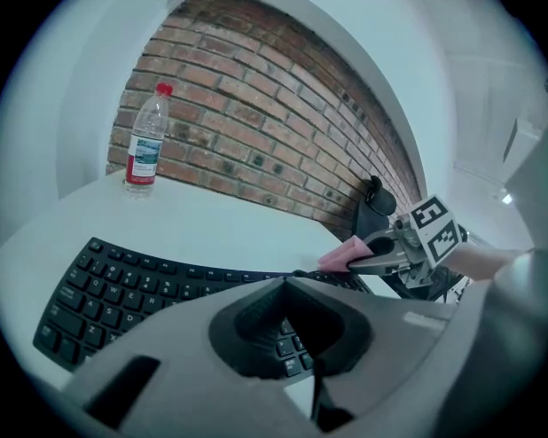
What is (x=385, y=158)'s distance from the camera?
0.62m

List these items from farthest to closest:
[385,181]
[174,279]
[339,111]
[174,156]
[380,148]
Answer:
[385,181] > [380,148] > [339,111] > [174,156] > [174,279]

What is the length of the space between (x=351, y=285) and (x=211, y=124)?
53.7cm

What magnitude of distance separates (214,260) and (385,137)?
3.190ft

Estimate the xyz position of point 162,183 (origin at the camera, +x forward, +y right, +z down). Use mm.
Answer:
(313, -317, -97)

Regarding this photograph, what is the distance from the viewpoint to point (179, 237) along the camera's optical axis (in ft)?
0.63

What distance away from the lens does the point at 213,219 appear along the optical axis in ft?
0.93

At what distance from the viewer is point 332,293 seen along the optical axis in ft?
0.23

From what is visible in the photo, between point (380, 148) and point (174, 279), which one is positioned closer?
point (174, 279)

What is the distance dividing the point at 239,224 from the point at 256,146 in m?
0.27

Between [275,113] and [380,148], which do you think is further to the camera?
[380,148]

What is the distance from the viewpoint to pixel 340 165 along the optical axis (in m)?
0.55

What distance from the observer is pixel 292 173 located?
19.35 inches

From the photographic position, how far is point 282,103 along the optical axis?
356 millimetres

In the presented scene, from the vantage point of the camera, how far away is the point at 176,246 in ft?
0.57

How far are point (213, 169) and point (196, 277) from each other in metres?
0.37

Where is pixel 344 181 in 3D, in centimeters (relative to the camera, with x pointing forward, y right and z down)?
(59.7, 34.9, -18.7)

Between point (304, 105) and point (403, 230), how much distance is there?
19.09 inches

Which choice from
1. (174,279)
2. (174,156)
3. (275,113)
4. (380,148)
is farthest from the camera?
(380,148)

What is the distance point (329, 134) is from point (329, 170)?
0.511 ft

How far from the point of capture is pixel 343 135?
47.6 cm

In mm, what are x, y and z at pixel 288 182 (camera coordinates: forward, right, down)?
(506, 57, -144)
